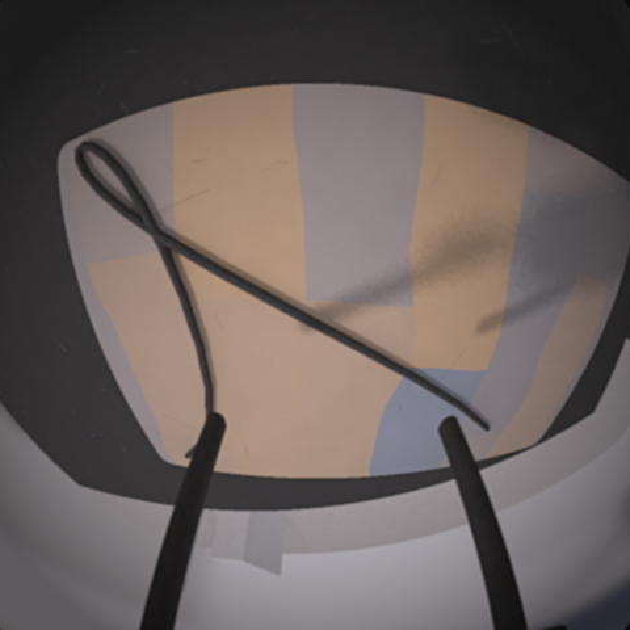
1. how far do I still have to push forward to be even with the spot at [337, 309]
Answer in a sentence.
The forward distance from the fingertips along the gripper's pointing direction to the spot at [337, 309] is 0.05 m.
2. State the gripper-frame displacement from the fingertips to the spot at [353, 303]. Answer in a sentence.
Relative to the gripper's fingertips, the spot at [353, 303] is positioned 0.01 m right, 0.03 m up and 0.05 m forward.
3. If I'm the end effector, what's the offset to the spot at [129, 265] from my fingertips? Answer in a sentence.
The arm brings its fingertips to the spot at [129, 265] by translating the gripper 0.11 m left, 0.05 m up and 0.05 m forward.
